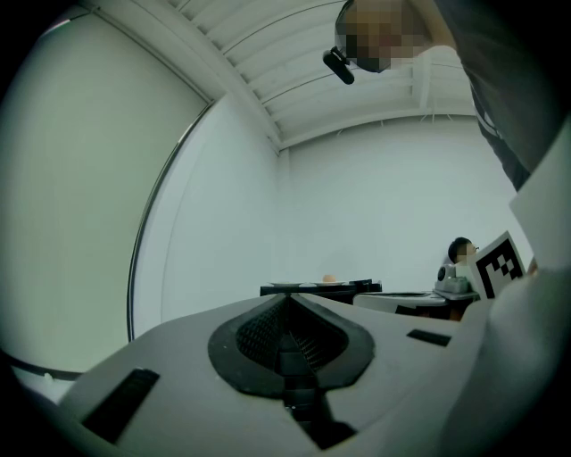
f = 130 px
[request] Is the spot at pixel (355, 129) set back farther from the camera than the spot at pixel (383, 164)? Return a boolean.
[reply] True
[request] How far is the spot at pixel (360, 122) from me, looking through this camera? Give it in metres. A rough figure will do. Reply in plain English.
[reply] That's 1.2 metres.
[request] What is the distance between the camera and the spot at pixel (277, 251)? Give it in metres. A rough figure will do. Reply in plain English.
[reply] It's about 1.3 metres away.
